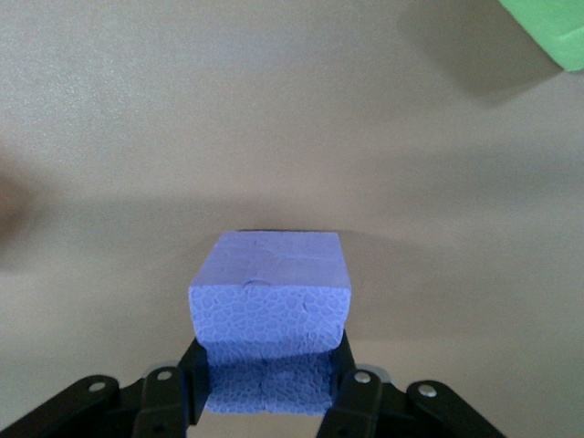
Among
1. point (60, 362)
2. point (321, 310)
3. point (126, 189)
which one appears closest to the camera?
point (321, 310)

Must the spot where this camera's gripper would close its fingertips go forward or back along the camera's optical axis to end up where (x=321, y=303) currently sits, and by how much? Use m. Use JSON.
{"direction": "back", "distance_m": 0.040}

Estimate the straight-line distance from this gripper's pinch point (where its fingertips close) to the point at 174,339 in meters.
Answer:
0.074

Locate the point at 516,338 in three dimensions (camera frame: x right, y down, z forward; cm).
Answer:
(13.1, 6.9, 20.7)

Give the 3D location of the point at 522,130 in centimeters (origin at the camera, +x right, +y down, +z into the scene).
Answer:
(11.3, -4.6, 17.5)

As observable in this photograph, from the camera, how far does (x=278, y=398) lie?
133 mm

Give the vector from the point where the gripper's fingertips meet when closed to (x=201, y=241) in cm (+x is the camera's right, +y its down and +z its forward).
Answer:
(-4.0, -5.2, 2.6)

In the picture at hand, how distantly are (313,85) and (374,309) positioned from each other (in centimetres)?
12.5

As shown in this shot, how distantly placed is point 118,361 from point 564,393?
27.4 centimetres

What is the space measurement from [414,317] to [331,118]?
0.397 ft

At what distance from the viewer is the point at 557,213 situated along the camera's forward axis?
0.611 feet

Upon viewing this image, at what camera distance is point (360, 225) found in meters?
0.188

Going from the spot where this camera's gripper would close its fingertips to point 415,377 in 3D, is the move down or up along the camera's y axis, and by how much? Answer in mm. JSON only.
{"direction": "down", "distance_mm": 32}

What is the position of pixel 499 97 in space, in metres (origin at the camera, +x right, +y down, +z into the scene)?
(0.099, -0.061, 0.170)

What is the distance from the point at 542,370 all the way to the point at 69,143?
0.296 meters

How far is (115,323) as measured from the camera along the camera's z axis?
203 millimetres

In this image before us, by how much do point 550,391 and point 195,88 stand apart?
271 millimetres

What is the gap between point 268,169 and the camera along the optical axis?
0.180m

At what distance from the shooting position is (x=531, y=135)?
0.575 feet

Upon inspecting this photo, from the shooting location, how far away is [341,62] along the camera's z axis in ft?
0.545

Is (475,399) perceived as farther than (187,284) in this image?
Yes

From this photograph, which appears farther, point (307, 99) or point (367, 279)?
point (367, 279)

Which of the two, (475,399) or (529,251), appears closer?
(529,251)

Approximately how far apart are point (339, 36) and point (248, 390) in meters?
0.157

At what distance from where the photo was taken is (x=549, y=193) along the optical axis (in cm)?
18.3

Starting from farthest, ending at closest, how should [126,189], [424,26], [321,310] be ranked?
[126,189]
[424,26]
[321,310]

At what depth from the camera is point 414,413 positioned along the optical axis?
0.337ft
